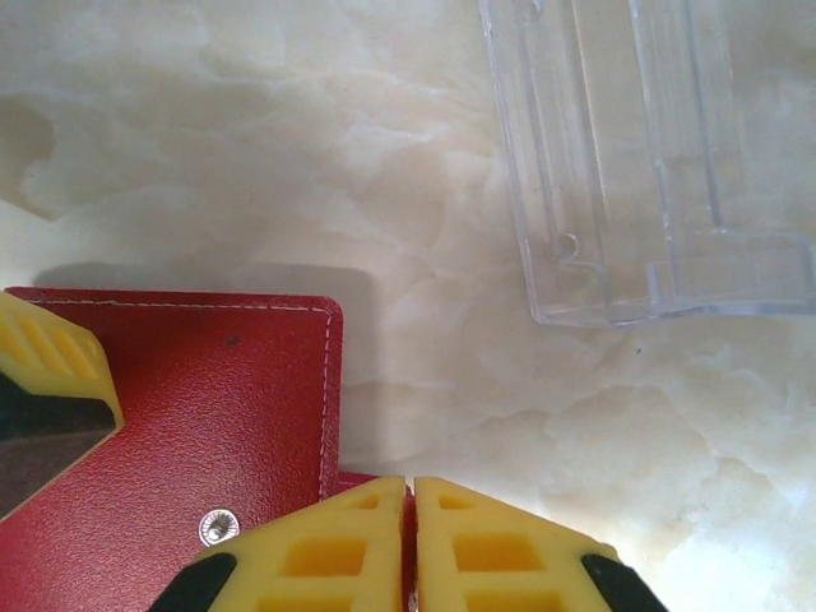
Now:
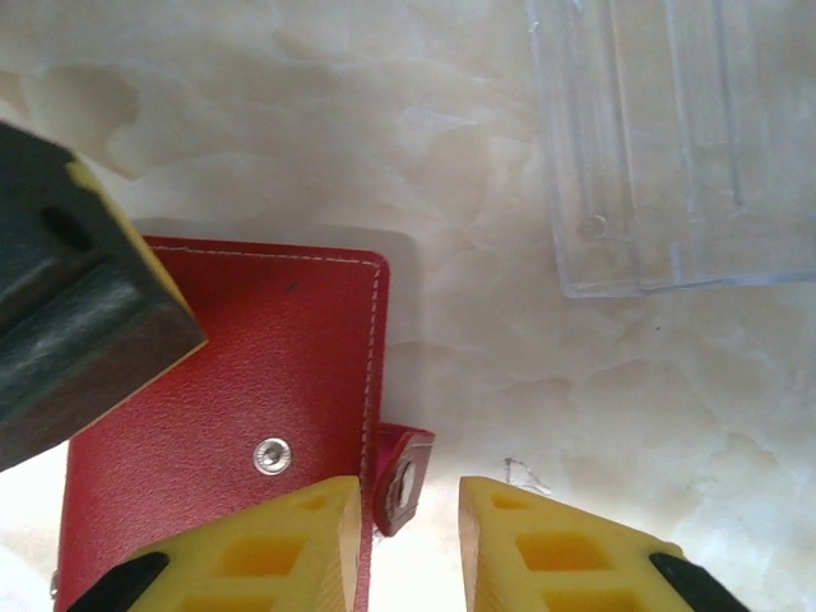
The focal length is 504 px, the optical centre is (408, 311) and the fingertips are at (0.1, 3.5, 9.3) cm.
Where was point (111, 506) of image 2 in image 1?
[41, 594]
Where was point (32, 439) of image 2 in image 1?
out of view
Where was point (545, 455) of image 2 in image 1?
[523, 493]
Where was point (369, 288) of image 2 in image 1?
[320, 338]
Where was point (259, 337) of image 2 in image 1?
[199, 398]
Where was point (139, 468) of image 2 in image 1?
[71, 550]
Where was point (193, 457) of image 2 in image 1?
[130, 534]
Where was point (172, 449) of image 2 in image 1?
[107, 527]
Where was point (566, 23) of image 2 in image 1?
[524, 24]
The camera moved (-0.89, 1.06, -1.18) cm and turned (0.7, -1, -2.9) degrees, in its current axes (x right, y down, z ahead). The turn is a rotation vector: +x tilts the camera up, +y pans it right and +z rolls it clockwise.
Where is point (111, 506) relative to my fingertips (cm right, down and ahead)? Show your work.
Match in image 1: (41, 594)
Lens distortion: small
Corrected for the turn = (41, 594) rotated by (-0.7, 1, 2.9) degrees = (38, 580)
Parallax in y = 580 - 506 = 74 px
Pixels from centre = 580 - 311 = 269 px
Depth = (focal length * move down - pixels from centre * move ahead) / parallax = (504 * 1.06 - 269 * (-1.18)) / 74 = (534.24 - (-317.42)) / 74 = 851.66 / 74 = 11.5 cm
Right of the camera = (x - centre x) * depth / focal length = (111 - 408) * 11.5 / 504 = -6.8 cm
Down from the camera = (y - centre y) * depth / focal length = (506 - 311) * 11.5 / 504 = 4.4 cm
From the fingertips = (right, down, depth) - fingertips = (-6.8, 4.4, 11.5) - (0.1, 3.5, 9.3) = (-6.9, 0.9, 2.2) cm
Between the fingers? no
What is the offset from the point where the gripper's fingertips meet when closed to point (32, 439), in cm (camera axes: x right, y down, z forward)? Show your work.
Match in image 1: out of view, so can't triangulate
Estimated depth ≈ 7.5 cm
Right of the camera = (x - centre x) * depth / focal length = (32 - 408) * 7.5 / 504 = -5.6 cm
Down from the camera = (y - centre y) * depth / focal length = (439 - 311) * 7.5 / 504 = 1.9 cm
From the fingertips = (right, down, depth) - fingertips = (-5.6, 1.9, 7.5) - (0.1, 3.5, 9.3) = (-5.7, -1.6, -1.8) cm
Between the fingers? no
